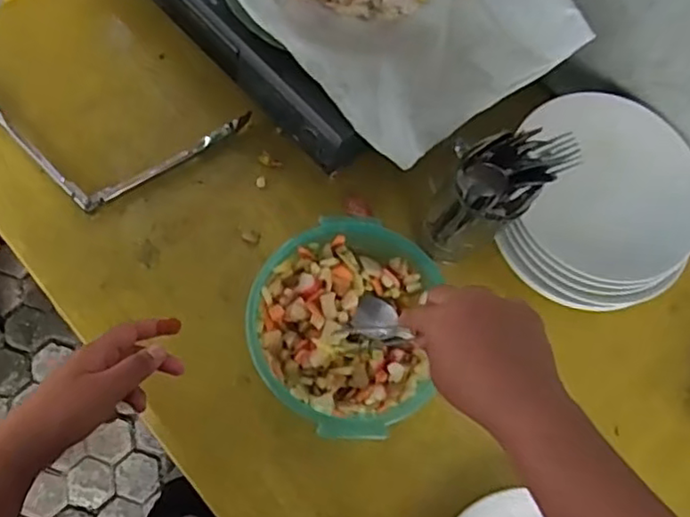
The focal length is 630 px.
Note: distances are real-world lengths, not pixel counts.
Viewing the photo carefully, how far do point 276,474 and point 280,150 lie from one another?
0.34 metres

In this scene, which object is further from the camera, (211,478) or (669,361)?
(669,361)

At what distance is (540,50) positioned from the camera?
2.152 ft

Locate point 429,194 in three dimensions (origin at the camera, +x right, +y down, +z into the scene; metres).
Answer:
(0.082, -0.064, 0.659)

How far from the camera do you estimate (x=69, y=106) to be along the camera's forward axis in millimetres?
677

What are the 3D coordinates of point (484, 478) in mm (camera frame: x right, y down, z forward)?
(129, 209, 606)

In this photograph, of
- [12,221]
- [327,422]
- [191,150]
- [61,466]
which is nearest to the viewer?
[327,422]

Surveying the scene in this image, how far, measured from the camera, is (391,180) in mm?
675

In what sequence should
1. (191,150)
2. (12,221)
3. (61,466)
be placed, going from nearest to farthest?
(12,221), (191,150), (61,466)

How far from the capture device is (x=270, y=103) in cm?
66.3

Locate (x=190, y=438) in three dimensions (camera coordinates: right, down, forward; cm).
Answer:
(-15.2, 17.5, 58.7)

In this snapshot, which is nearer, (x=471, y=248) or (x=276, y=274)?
(x=276, y=274)

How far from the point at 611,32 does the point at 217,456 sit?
22.74 inches

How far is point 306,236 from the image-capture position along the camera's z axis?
2.002 feet

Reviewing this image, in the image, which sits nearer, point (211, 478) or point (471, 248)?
point (211, 478)

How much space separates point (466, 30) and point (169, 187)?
13.54 inches

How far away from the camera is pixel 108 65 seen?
0.70m

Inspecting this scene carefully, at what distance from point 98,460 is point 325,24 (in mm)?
1031

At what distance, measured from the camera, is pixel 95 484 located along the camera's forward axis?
1229mm

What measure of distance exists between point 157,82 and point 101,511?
935 mm

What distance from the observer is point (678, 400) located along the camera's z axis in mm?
685

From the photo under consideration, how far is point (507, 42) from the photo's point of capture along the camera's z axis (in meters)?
0.66

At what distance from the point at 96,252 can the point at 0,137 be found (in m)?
0.17
